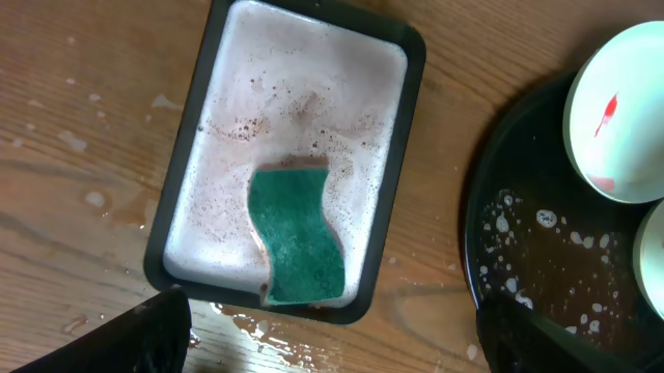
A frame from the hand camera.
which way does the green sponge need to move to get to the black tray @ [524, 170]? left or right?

right

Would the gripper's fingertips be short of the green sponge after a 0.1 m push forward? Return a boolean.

true

